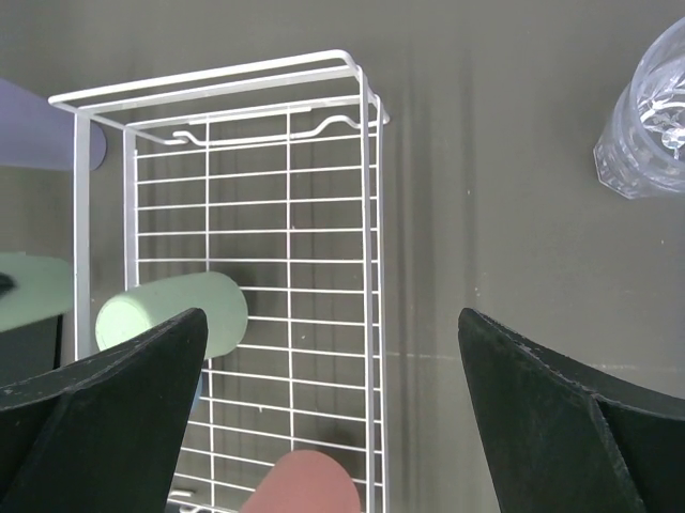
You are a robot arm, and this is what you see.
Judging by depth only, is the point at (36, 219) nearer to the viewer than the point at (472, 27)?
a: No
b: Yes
a
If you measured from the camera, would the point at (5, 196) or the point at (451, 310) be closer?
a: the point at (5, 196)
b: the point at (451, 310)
b
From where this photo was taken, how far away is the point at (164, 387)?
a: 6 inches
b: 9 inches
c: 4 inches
c
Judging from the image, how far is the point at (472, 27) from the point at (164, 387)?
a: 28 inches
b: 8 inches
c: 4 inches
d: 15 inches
d
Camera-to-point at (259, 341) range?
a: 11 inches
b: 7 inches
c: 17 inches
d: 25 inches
c
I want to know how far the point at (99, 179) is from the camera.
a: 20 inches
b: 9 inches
a
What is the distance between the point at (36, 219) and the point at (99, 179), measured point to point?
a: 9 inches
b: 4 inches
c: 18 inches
b
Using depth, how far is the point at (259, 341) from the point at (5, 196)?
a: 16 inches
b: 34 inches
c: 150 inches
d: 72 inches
a
